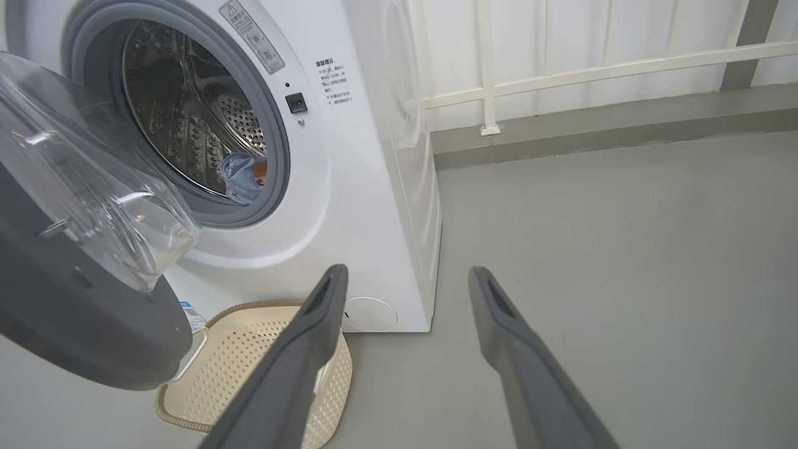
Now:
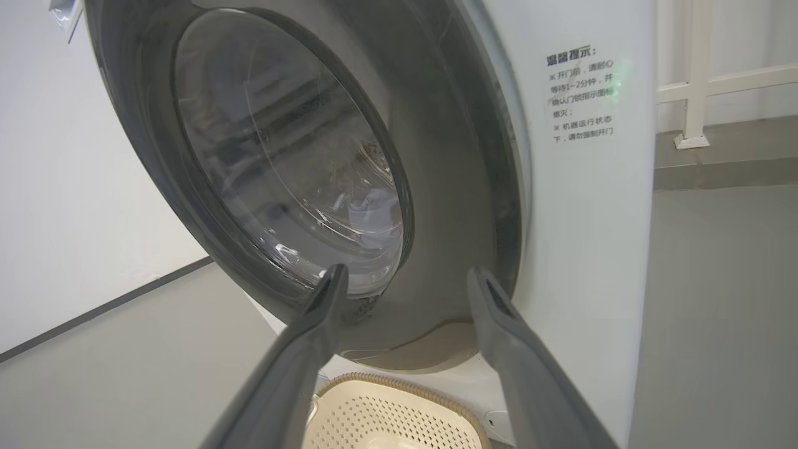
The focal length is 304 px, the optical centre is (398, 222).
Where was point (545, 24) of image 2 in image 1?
[313, 47]
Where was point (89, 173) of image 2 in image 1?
out of view
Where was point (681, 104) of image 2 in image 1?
[481, 103]
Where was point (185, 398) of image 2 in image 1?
[58, 391]
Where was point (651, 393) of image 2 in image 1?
[450, 283]
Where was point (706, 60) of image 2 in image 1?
[492, 72]
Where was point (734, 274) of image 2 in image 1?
[505, 212]
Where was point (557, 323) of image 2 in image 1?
[356, 211]
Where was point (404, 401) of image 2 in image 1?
[281, 311]
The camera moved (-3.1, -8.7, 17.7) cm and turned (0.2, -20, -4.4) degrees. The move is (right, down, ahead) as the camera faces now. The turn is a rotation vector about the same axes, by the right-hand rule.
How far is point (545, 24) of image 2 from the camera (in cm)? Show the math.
Same point in image 1: (313, 47)
Lens distortion: small
Without the rotation = (313, 47) rotated by (-0.2, 20, 4.4) degrees = (434, 51)
Shift in x = 434 - 545 = -111 px
Pixels from centre = 434 - 398 = 36 px
Depth = (focal length * move right - pixels from centre * move ahead) / shift = (304 * (-3.1) - 36 * 17.7) / (-111) = (-942.4 - 637.2) / (-111) = -1579.6 / (-111) = 14.2 cm
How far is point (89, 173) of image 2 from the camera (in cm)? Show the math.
Same point in image 1: out of view, so can't triangulate
Depth by eye ≈ 119.9 cm
